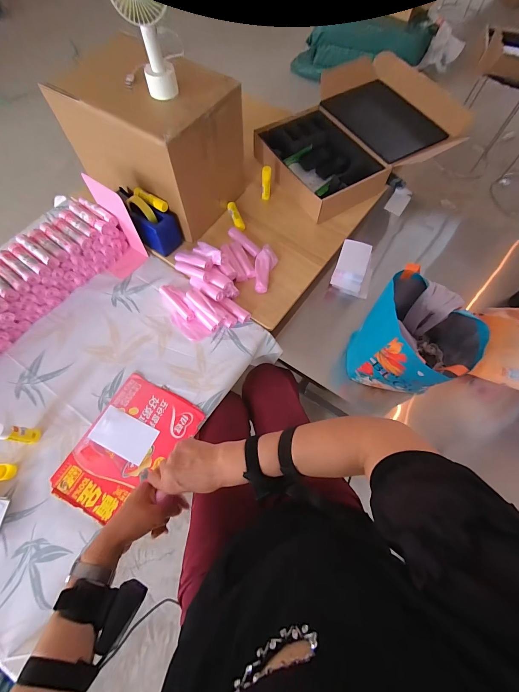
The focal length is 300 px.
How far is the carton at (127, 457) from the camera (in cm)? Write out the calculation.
Edge pixels: (172, 392), (81, 510)
Physical size: about 32.1 cm
Size in the image = sqrt((172 - 81)^2 + (510 - 392)^2) = 149 px
Distance = focal length * physical size / size in the image = 300 * 32.1 / 149 = 64.6 cm
